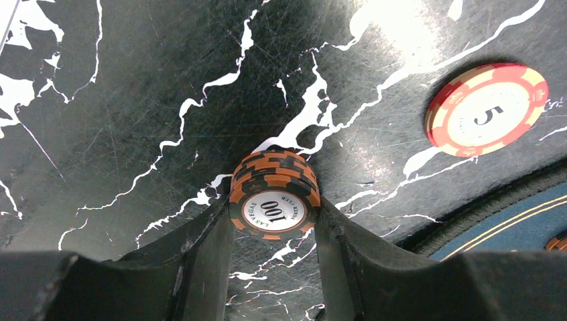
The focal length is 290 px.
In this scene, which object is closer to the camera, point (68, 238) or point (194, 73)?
point (194, 73)

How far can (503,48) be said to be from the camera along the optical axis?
9.8 centimetres

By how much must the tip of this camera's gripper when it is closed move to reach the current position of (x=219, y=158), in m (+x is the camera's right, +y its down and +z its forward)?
(-0.024, -0.020, -0.019)

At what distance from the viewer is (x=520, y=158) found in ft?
0.428

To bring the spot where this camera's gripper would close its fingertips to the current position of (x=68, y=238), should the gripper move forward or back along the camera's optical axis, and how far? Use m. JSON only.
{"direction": "forward", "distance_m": 0.022}

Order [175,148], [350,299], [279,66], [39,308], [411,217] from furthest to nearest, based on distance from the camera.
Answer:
[411,217] → [175,148] → [279,66] → [350,299] → [39,308]

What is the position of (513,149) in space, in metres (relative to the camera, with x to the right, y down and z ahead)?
(0.105, -0.006, 0.127)

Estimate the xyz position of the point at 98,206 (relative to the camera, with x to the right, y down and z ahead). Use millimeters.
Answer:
(-96, 23, 153)

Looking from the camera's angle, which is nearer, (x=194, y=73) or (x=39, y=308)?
(x=39, y=308)

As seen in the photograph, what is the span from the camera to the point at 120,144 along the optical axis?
4.96 inches

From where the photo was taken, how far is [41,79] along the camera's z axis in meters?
0.106

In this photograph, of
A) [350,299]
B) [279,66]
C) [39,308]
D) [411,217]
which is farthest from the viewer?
[411,217]

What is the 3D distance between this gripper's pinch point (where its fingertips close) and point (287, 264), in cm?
6.4

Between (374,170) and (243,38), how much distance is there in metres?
0.083

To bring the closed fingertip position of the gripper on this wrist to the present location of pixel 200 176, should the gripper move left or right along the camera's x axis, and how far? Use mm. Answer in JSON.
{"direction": "left", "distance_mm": 35}

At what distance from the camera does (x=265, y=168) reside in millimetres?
120

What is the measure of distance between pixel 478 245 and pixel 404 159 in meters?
0.083

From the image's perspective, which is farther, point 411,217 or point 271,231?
point 411,217

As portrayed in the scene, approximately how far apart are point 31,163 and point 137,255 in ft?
0.332

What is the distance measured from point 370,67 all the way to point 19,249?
0.228 m

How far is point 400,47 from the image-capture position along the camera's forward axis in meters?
0.098

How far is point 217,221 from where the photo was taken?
117 mm

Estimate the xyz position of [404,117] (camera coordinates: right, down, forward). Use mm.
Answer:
(51, -19, 116)

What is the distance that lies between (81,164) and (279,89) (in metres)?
0.099

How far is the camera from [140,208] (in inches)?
6.05

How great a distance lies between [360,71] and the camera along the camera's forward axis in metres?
0.104

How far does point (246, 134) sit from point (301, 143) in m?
0.024
